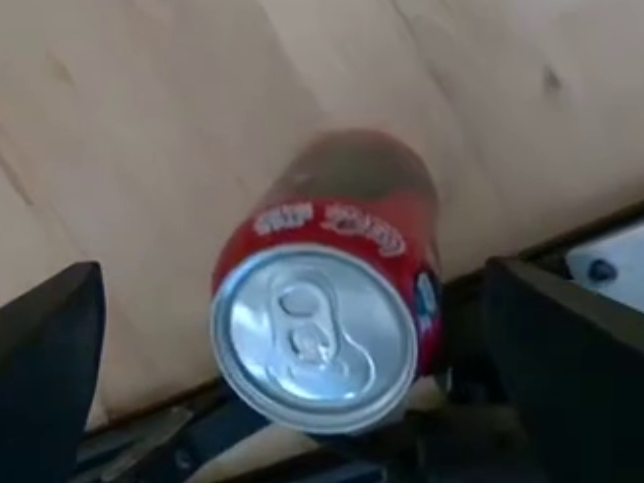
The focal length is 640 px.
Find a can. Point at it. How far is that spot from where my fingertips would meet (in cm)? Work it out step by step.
Where the fingertips would meet: pixel (295, 302), depth ≈ 10.9 cm
Can: pixel (327, 263), depth ≈ 16.1 cm
Ahead = object depth - fingertip depth = 16.1 - 10.9 = 5.2 cm
Right of the fingertips ≈ 1.3 cm
Down from the fingertips ≈ -0.1 cm
Total distance = √(ahead² + right² + down²) = √(5.2² + 1.3² + (-0.1)²) = 5.4 cm
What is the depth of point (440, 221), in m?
0.270
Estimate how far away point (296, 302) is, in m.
0.165
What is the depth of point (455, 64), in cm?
25.0
